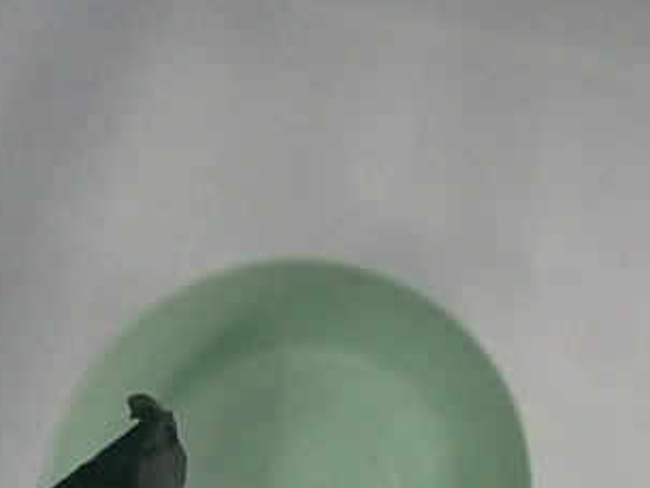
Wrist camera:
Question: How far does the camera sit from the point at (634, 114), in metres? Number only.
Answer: 0.329

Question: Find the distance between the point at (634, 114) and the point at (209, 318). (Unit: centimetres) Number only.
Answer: 18.7

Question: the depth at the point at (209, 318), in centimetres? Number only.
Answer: 25.9

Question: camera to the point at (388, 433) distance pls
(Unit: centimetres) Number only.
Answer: 26.5

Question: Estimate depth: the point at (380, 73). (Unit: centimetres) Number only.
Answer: 33.1

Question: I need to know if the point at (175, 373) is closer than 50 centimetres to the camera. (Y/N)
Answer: Y

